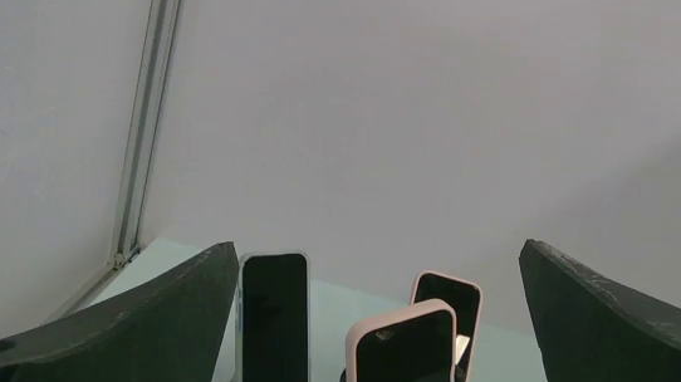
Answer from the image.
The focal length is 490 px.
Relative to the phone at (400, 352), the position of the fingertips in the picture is higher.
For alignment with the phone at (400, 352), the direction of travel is right.
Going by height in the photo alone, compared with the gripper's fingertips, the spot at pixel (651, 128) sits higher.
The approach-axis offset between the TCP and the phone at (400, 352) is 3 centimeters.
